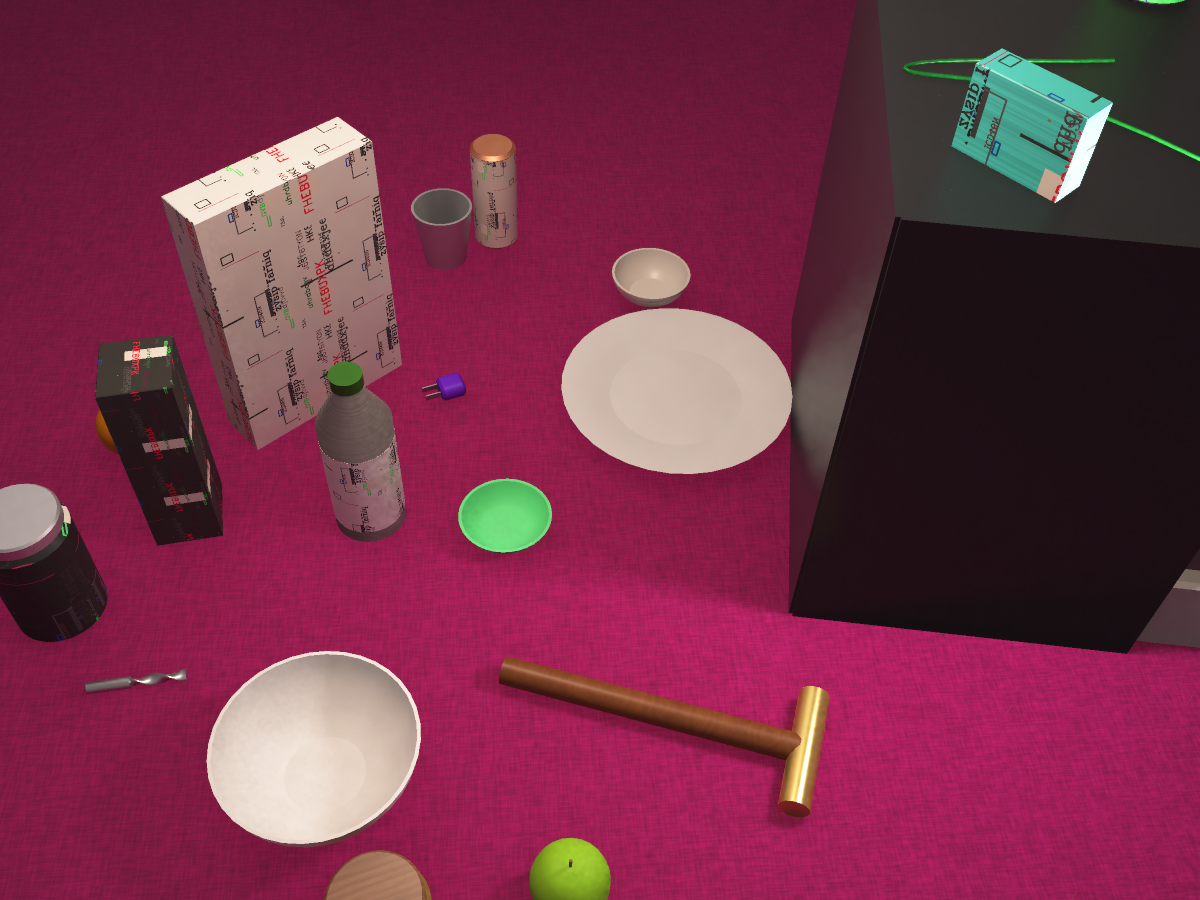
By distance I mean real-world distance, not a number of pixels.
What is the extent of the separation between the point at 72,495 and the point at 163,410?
0.238 m

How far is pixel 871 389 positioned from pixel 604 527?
1.225 feet

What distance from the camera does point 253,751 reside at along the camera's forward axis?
97.8 cm

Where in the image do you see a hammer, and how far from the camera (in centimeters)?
(697, 722), 100.3 centimeters

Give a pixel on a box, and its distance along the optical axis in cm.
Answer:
(288, 275), 111.1 cm

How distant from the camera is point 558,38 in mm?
1777

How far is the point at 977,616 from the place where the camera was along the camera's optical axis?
42.19 inches

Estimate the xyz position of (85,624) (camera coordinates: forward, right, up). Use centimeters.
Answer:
(106.0, -46.3, -15.7)

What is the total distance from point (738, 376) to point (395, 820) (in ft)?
1.988

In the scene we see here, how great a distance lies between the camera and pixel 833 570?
41.14 inches

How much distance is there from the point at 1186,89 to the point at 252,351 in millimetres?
830

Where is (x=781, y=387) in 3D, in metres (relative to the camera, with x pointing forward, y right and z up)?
(1.279, 0.197, 0.068)

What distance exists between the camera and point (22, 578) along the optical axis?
3.227 feet

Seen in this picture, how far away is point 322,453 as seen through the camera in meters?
1.072

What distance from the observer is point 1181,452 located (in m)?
0.887

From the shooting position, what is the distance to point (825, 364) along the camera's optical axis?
40.59 inches

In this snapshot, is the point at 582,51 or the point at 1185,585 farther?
the point at 582,51

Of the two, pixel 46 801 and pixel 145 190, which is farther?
pixel 145 190

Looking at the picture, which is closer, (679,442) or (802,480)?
(802,480)
